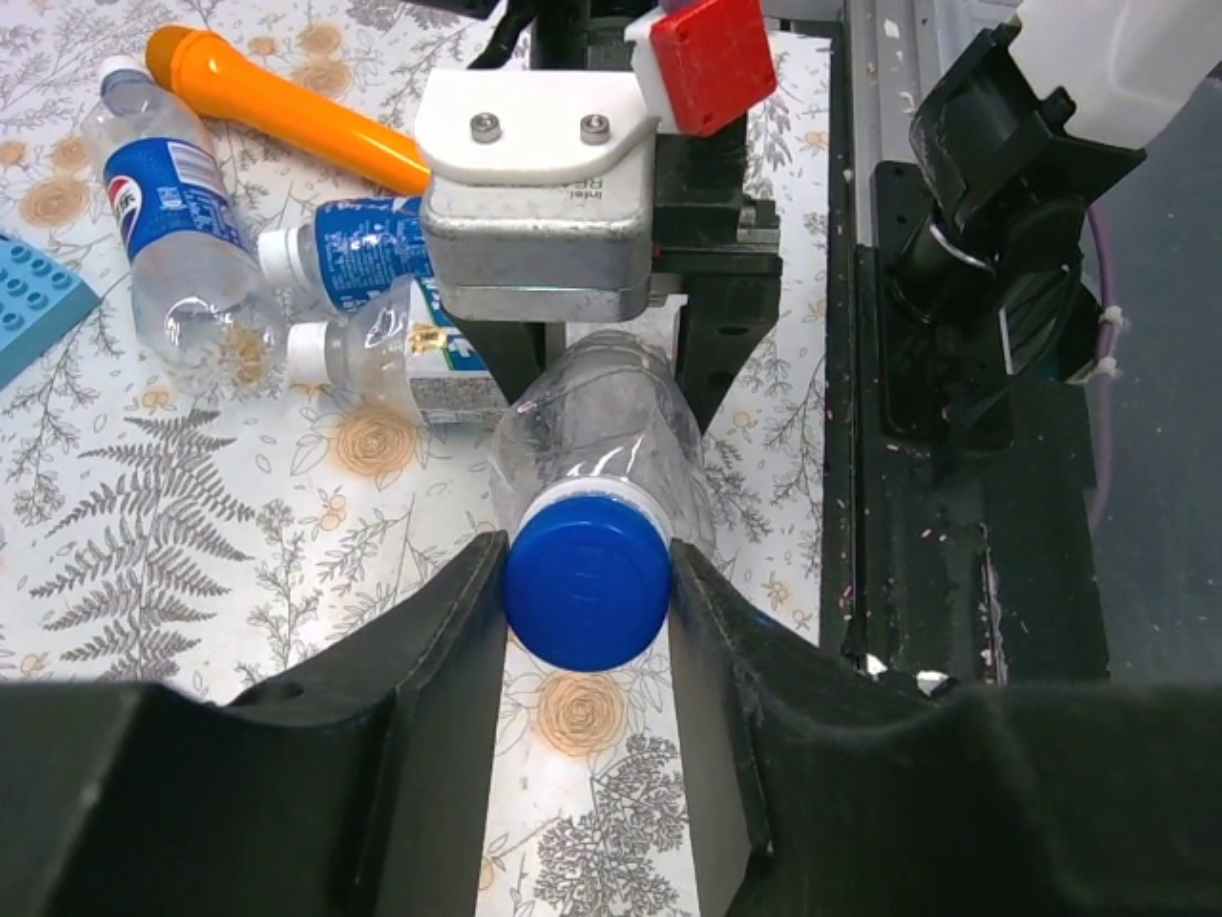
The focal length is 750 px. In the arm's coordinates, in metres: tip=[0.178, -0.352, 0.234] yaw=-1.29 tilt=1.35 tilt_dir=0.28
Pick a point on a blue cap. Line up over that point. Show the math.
Blue cap: pixel (587, 572)
Where the gripper would land: (589, 556)
Error right in the image: about -0.001 m
Error up in the image: about -0.010 m
Image right, in the arm's axes = (cos(yaw), sin(yaw)) = (cos(-1.29), sin(-1.29)) = (0.277, -0.961)
Image up, in the arm's axes = (-sin(yaw), cos(yaw)) = (0.961, 0.277)
Move = error right * image right + error up * image up = -0.001 * (0.277, -0.961) + (-0.010) * (0.961, 0.277) = (-0.010, -0.002) m
New position = tip + move = (0.178, -0.352) + (-0.010, -0.002) = (0.168, -0.354) m
Length of the move = sqrt((-0.010)^2 + (-0.002)^2) = 0.010 m
Lined up to begin with (within 0.02 m)? 0.010 < 0.02, so yes
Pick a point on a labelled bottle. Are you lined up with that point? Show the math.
Labelled bottle: pixel (388, 354)
Where the gripper would land: (589, 556)
Error right in the image: about -0.090 m
Error up in the image: about 0.149 m
Image right, in the arm's axes = (cos(yaw), sin(yaw)) = (cos(-1.29), sin(-1.29)) = (0.277, -0.961)
Image up, in the arm's axes = (-sin(yaw), cos(yaw)) = (0.961, 0.277)
Move = error right * image right + error up * image up = -0.090 * (0.277, -0.961) + 0.149 * (0.961, 0.277) = (0.118, 0.128) m
New position = tip + move = (0.178, -0.352) + (0.118, 0.128) = (0.296, -0.224) m
Length of the move = sqrt(0.118^2 + 0.128^2) = 0.174 m
Lined up (within 0.02 m)? 0.174 >= 0.02, so no
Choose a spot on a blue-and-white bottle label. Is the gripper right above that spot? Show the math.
Blue-and-white bottle label: pixel (163, 182)
Where the gripper would land: (589, 556)
Error right in the image: about -0.220 m
Error up in the image: about 0.249 m
Image right, in the arm's axes = (cos(yaw), sin(yaw)) = (cos(-1.29), sin(-1.29)) = (0.277, -0.961)
Image up, in the arm's axes = (-sin(yaw), cos(yaw)) = (0.961, 0.277)
Move = error right * image right + error up * image up = -0.220 * (0.277, -0.961) + 0.249 * (0.961, 0.277) = (0.178, 0.280) m
New position = tip + move = (0.178, -0.352) + (0.178, 0.280) = (0.356, -0.072) m
Length of the move = sqrt(0.178^2 + 0.280^2) = 0.332 m
Lined up (within 0.02 m)? 0.332 >= 0.02, so no
